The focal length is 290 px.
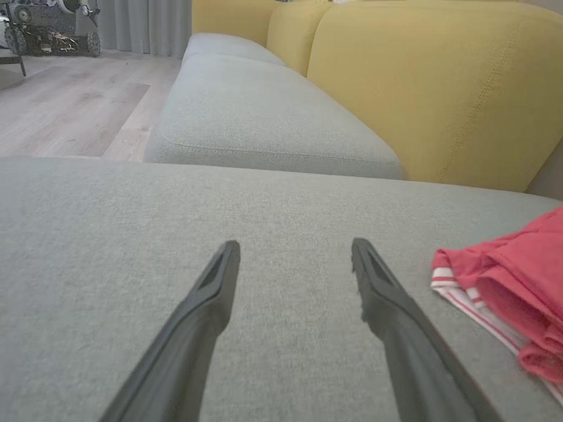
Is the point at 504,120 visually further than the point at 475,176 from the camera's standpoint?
No

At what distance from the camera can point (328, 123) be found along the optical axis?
0.675 m

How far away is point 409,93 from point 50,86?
79.36 inches

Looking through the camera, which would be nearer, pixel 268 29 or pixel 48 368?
pixel 48 368

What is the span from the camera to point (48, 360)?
0.151m

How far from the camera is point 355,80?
97.9 cm

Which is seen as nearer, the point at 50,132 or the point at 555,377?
the point at 555,377

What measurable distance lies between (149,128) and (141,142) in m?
0.169

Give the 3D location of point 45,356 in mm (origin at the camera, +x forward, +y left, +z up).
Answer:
(153, 129, -80)

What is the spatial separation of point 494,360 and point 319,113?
647 millimetres

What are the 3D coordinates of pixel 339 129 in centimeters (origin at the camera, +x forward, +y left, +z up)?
(66.8, -13.6, 18.9)

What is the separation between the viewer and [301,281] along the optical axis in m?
0.221

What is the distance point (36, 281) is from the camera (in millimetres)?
191

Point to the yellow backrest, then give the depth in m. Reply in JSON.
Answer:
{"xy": [446, 88], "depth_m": 0.595}

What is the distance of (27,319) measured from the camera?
0.553 feet

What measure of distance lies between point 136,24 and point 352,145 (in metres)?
3.319

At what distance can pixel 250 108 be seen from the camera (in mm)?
656

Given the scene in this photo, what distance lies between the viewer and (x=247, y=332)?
18.0 centimetres
